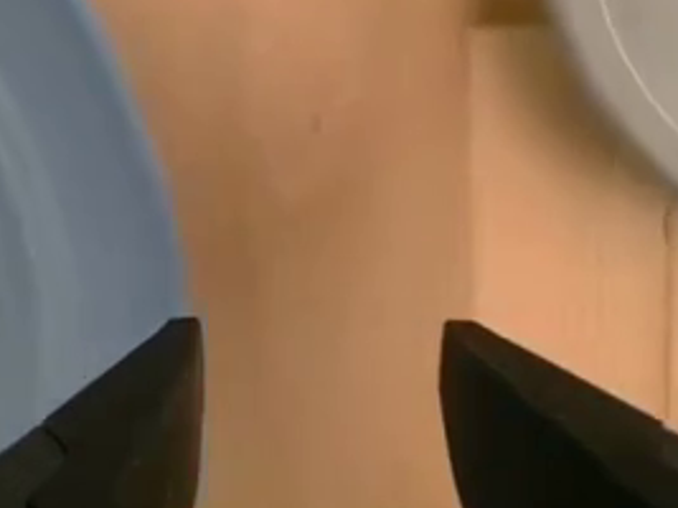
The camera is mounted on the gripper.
Please report the distance between the lens and the surface at [417, 105].
0.167 m

Tell me the distance from the viewpoint to the surface at [97, 255].
0.153 m

Find the distance between the surface at [62, 69] and the surface at [592, 237].
0.114 m

Is the surface at [62, 69] set back farther from the camera than the surface at [67, 445]?
yes

